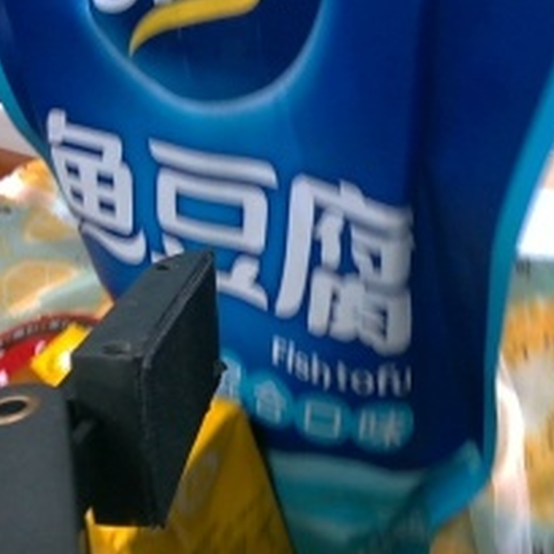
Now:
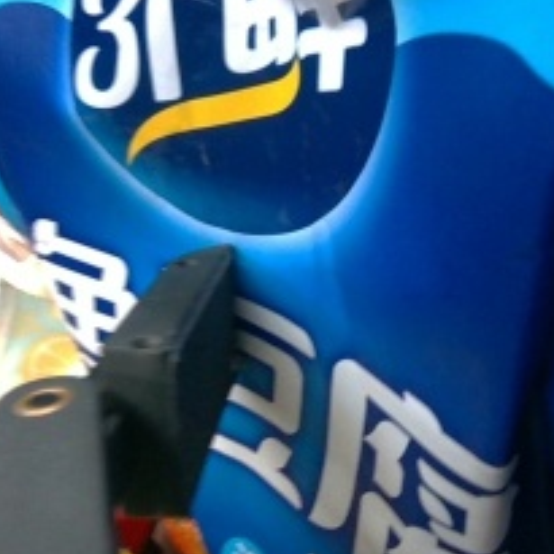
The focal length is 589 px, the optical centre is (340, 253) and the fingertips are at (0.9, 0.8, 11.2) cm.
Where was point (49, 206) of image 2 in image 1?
[59, 98]
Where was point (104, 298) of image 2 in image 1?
[104, 175]
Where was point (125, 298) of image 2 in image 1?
[122, 173]
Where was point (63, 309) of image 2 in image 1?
[71, 188]
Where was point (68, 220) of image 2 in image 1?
[74, 109]
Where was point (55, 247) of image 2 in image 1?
[63, 135]
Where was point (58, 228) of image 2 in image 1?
[66, 116]
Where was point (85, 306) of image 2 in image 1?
[89, 184]
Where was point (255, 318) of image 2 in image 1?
[228, 174]
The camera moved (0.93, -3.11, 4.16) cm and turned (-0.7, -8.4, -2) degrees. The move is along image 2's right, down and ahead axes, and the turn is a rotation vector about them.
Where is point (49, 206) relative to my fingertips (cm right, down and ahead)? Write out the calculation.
Same point in image 1: (59, 98)
Lens distortion: small
Corrected for the turn = (59, 98) rotated by (0.7, 8.4, 2) degrees = (163, 91)
Shift in y = 91 - 206 = -115 px
Pixels from centre = 91 - 253 = -162 px
Depth = (focal length × move down - pixels from centre × move ahead) / shift = (589 × (-3.11) - (-162) × 4.16) / (-115) = (-1831.79 - (-673.92)) / (-115) = -1157.87 / (-115) = 10.1 cm
Right of the camera = (x - centre x) × depth / focal length = (49 - 340) × 10.1 / 589 = -5.0 cm
Down from the camera = (y - centre y) × depth / focal length = (206 - 253) × 10.1 / 589 = -0.8 cm
From the fingertips = (right, down, depth) - fingertips = (-5.0, -0.8, 10.1) - (0.9, 0.8, 11.2) = (-5.9, -1.6, -1.1) cm
Between the fingers? no
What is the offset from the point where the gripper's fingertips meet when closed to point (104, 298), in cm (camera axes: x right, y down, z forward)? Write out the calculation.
Same point in image 1: (104, 175)
Lens distortion: small
Corrected for the turn = (104, 175) rotated by (0.7, 8.4, 2) degrees = (202, 165)
Shift in y = 165 - 298 = -133 px
Pixels from centre = 165 - 253 = -88 px
Depth = (focal length × move down - pixels from centre × move ahead) / shift = (589 × (-3.11) - (-88) × 4.16) / (-133) = (-1831.79 - (-366.08)) / (-133) = -1465.71 / (-133) = 11.0 cm
Right of the camera = (x - centre x) × depth / focal length = (104 - 340) × 11.0 / 589 = -4.4 cm
Down from the camera = (y - centre y) × depth / focal length = (298 - 253) × 11.0 / 589 = 0.8 cm
From the fingertips = (right, down, depth) - fingertips = (-4.4, 0.8, 11.0) - (0.9, 0.8, 11.2) = (-5.3, 0.0, -0.2) cm
Between the fingers? no
